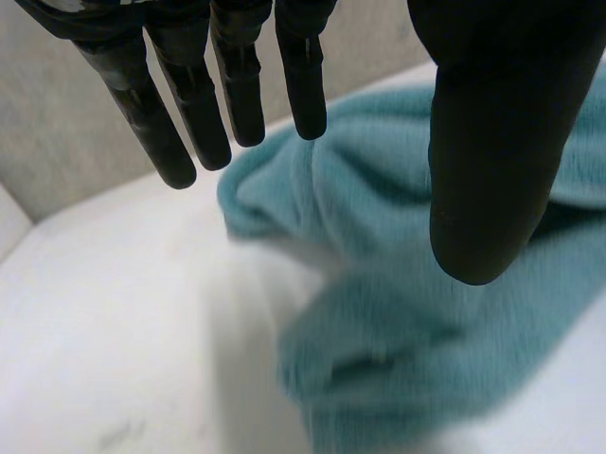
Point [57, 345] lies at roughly 30.5 centimeters from the camera.
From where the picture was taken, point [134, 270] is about 37.8 centimeters away.
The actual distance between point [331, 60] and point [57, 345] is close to 62.8 centimeters.
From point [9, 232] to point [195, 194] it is 33.5 centimeters.
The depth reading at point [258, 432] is 20.4 centimeters.
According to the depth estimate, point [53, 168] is 65.3 centimeters from the camera.
